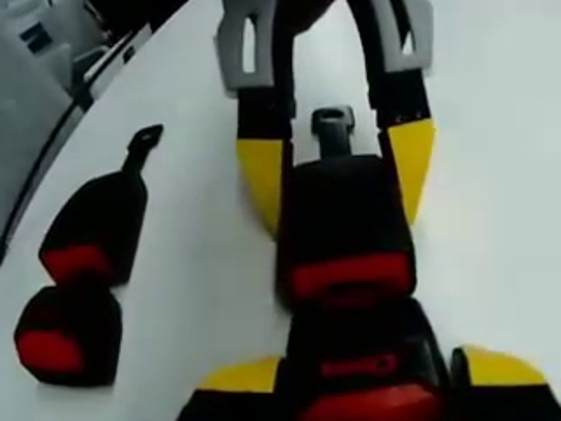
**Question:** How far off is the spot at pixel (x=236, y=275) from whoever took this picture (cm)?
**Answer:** 16.8

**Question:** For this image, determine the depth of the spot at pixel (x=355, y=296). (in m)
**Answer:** 0.123

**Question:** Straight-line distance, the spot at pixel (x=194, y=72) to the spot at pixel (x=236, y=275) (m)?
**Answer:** 0.278

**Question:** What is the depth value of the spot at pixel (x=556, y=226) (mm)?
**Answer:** 141

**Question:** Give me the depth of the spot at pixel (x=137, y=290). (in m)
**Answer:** 0.173

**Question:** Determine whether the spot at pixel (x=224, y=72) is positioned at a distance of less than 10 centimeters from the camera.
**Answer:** No.

